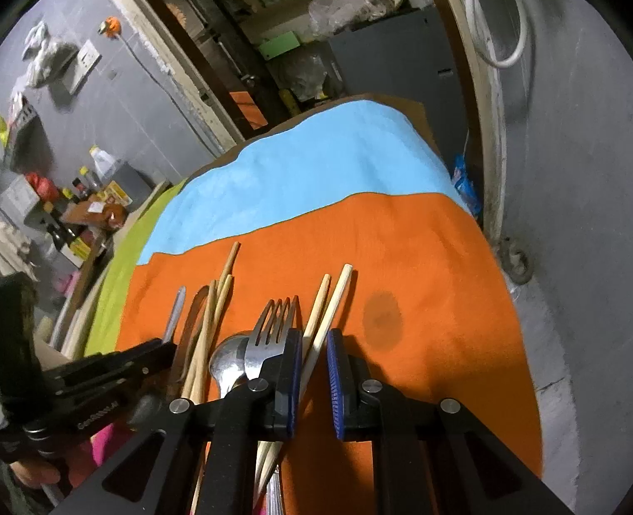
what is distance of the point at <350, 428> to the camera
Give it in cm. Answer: approximately 6.1 centimeters
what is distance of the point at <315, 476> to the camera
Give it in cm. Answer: approximately 8.2 centimeters
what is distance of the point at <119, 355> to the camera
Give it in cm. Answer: approximately 14.6 centimeters
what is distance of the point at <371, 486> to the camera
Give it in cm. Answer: approximately 7.1 centimeters
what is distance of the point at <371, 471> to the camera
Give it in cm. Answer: approximately 7.5 centimeters
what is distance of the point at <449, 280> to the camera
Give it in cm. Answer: approximately 11.3 centimeters
